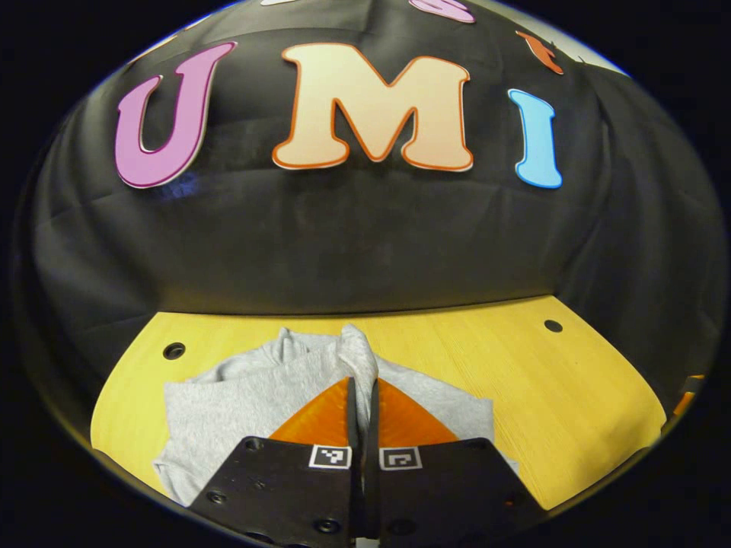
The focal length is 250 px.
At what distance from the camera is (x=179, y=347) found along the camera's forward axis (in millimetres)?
347

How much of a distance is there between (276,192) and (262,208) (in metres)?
0.041

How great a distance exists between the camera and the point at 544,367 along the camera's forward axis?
1.091 feet

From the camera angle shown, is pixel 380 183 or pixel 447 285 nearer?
pixel 380 183

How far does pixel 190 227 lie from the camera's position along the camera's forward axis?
355 millimetres

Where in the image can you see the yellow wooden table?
(566, 411)

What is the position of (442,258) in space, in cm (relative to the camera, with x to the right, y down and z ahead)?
(14.6, -3.4, 44.8)

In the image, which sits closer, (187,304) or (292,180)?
(292,180)

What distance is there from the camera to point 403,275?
0.458 metres

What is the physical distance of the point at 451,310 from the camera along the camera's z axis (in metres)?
0.507

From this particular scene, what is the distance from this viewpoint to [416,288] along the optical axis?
1.555 feet

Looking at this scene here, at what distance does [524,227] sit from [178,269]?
28.92 inches

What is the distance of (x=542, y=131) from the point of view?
0.357m

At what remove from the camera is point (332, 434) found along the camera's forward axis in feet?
0.255

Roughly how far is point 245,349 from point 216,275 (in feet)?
0.571

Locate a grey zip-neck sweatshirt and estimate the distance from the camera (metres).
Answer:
[239, 396], 0.242 metres

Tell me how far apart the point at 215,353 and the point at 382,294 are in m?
0.344

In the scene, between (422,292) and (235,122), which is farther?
(422,292)

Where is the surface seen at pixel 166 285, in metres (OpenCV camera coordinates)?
(-0.432, 0.027, 0.398)
